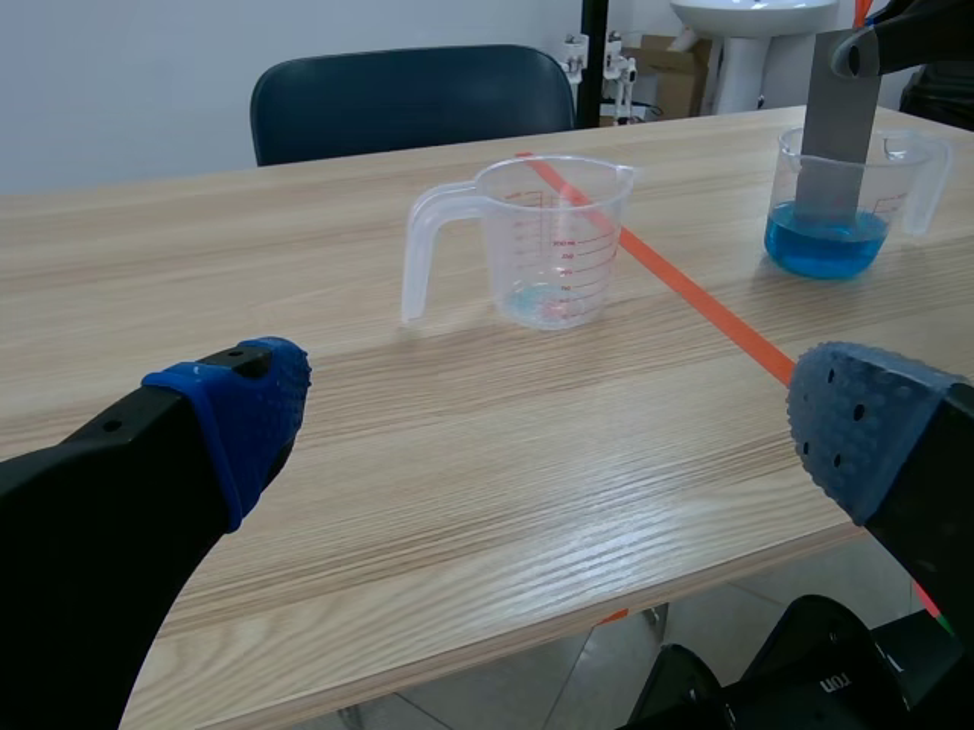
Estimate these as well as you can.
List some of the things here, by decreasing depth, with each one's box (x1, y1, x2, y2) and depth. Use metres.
- brown cardboard box: [622, 35, 711, 120]; 2.517 m
- dark blue chair: [251, 46, 574, 166]; 0.751 m
- blue liquid: [764, 202, 887, 278]; 0.411 m
- clear plastic measuring cup: [764, 128, 953, 278]; 0.394 m
- grey metal plate: [796, 29, 881, 221]; 0.360 m
- orange tape strip: [528, 160, 794, 386]; 0.357 m
- clear plastic measuring cup: [402, 157, 635, 330]; 0.316 m

